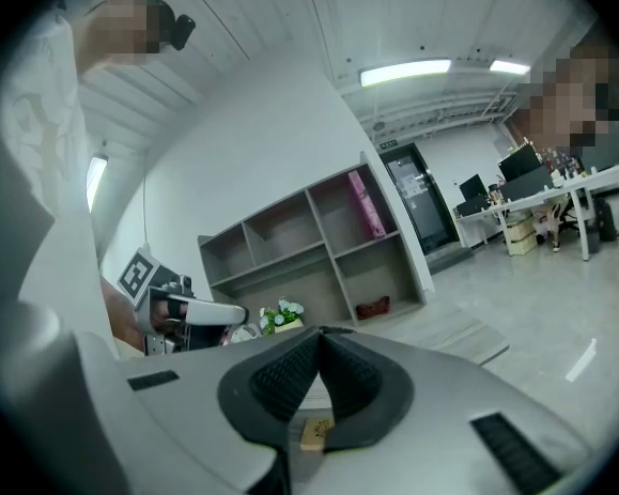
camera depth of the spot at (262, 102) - 0.829m.
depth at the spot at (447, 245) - 2.723m.
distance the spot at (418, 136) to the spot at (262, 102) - 3.648m.
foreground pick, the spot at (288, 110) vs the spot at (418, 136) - The spot at (288, 110).
